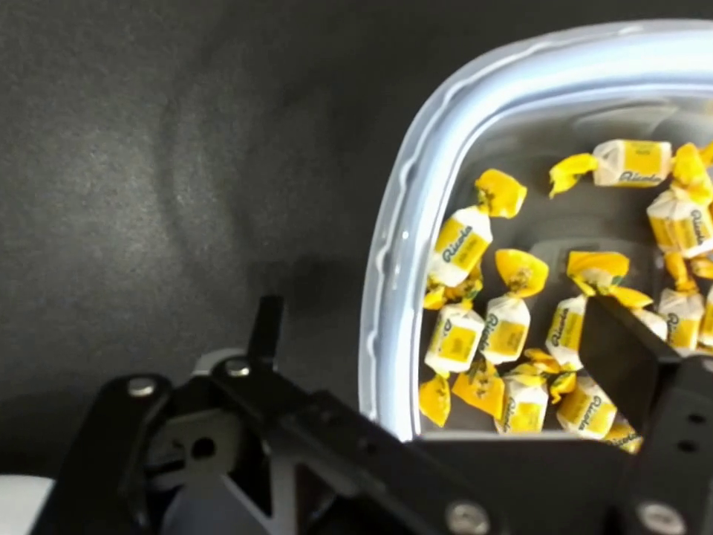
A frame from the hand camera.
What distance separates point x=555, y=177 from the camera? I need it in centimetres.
19.7 cm

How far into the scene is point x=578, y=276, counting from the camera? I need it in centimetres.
20.5 cm

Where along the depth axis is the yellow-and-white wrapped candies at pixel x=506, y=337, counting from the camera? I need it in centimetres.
19.9 cm

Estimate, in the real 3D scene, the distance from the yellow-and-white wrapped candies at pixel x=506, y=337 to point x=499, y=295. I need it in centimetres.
1.7 cm

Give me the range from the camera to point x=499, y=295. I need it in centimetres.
20.7 cm

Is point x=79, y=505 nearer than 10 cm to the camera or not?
yes

